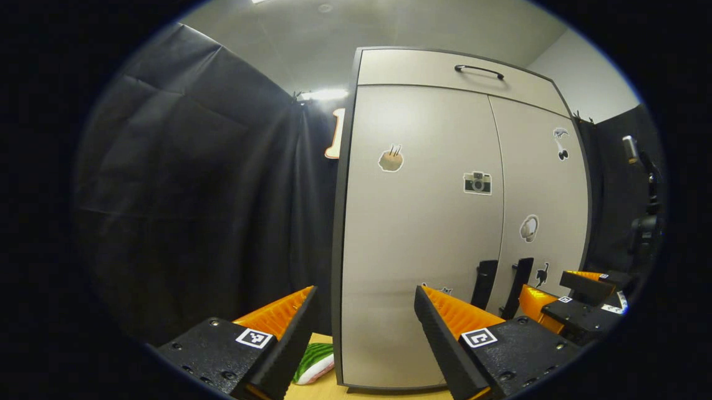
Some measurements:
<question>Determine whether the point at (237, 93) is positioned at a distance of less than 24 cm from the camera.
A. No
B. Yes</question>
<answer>A.</answer>
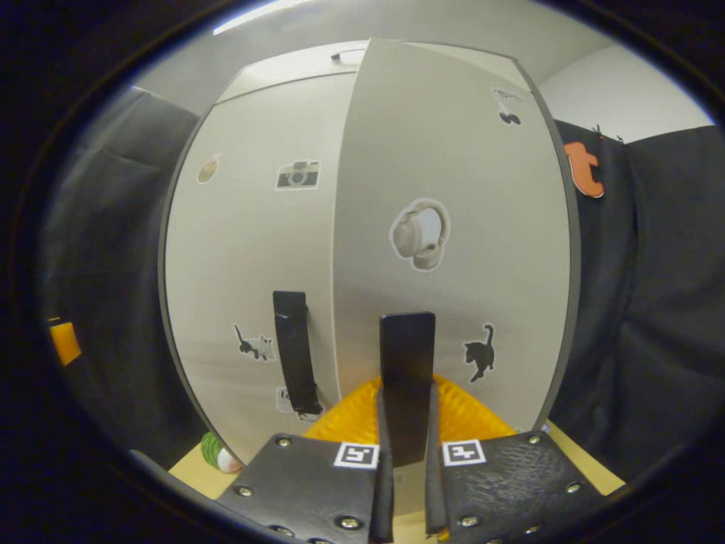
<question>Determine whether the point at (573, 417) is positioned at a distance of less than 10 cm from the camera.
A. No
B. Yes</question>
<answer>A.</answer>
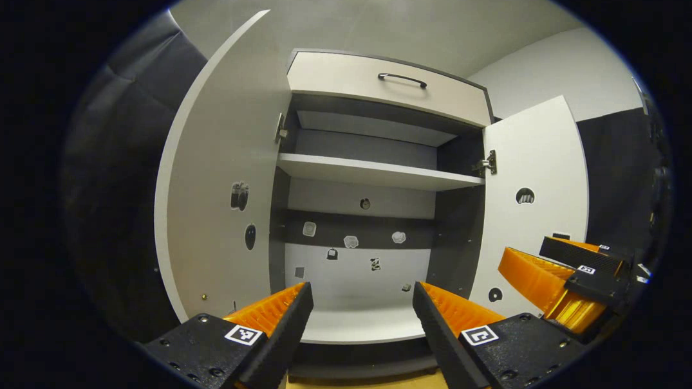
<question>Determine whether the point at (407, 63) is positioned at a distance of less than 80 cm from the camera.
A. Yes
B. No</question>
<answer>A.</answer>
